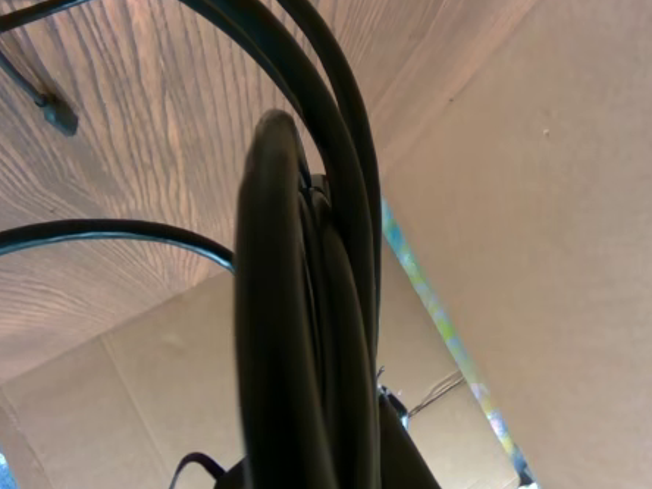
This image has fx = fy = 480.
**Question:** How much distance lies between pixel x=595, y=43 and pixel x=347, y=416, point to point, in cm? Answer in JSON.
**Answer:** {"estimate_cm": 49.2}

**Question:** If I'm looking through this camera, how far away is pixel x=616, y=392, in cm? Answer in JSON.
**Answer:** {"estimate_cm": 62.1}

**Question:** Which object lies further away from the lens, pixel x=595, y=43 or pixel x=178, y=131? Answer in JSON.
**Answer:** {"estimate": "pixel x=595, y=43"}

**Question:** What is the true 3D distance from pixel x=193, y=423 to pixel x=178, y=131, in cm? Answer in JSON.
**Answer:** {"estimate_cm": 70.9}

